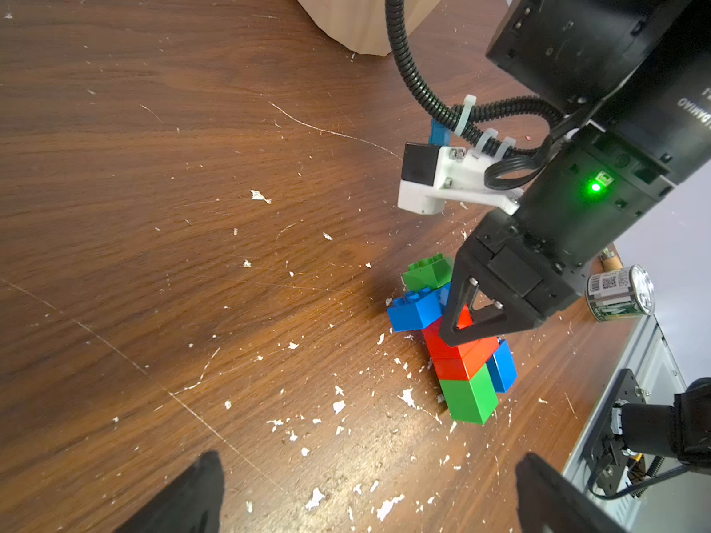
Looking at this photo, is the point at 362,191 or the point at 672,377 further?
the point at 672,377

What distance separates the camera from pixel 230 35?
0.271 m

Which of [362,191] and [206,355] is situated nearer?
[206,355]

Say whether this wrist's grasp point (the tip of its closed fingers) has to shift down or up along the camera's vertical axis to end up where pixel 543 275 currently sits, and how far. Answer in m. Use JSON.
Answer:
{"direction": "up", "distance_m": 0.051}

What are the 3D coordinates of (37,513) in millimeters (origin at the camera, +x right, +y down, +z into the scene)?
(-154, 112, 144)

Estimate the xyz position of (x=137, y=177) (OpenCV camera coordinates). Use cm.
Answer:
(-14.3, -5.4, 20.6)

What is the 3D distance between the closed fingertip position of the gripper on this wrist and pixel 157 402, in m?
0.149

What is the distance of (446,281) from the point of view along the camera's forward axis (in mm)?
250

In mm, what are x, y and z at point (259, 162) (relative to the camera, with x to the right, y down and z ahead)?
(-77, -78, 252)

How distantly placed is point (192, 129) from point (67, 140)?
0.071 m

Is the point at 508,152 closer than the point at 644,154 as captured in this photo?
No

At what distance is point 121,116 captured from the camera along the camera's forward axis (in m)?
0.212

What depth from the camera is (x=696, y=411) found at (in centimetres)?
33.0

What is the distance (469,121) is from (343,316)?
160mm

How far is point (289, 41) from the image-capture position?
0.986 ft

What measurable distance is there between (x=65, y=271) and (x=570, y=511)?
9.64 inches

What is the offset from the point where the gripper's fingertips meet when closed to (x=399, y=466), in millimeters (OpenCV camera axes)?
(33, 100, 146)

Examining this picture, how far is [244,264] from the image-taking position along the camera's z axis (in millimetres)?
223

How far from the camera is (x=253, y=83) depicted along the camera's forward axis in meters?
0.269

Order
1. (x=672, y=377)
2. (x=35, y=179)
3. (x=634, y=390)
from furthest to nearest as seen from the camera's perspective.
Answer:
(x=672, y=377) > (x=634, y=390) > (x=35, y=179)

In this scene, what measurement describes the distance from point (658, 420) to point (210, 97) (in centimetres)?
61.3

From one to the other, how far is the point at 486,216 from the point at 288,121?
192 mm

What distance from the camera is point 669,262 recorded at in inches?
20.98

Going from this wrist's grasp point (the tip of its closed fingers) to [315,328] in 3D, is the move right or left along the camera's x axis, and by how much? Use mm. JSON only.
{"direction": "left", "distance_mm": 35}

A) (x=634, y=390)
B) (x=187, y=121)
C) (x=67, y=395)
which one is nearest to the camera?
(x=67, y=395)

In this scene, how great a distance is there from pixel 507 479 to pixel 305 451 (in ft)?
0.739

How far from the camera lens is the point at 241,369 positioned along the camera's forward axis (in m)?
0.203
